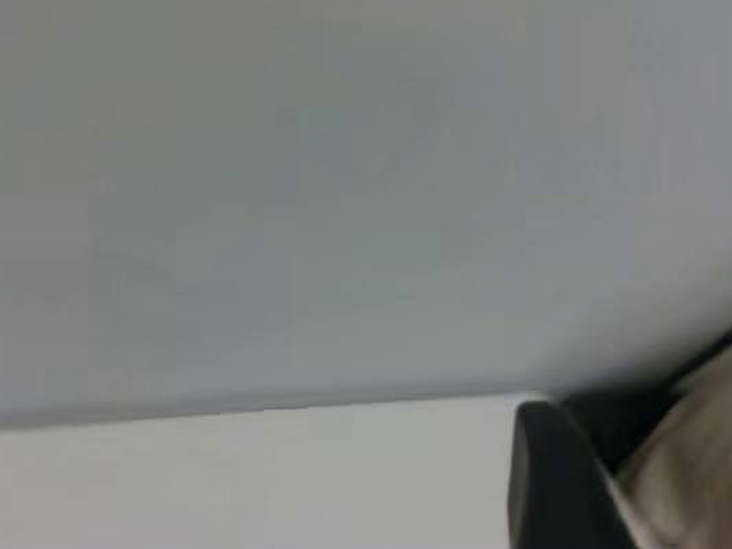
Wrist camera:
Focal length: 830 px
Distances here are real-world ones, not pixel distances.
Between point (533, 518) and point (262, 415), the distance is 71 cm.
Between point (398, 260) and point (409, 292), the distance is 6 cm.
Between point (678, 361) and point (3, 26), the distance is 105 cm.
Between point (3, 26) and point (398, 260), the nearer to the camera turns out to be point (3, 26).
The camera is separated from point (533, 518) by 10 cm.
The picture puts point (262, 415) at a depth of 79 cm.
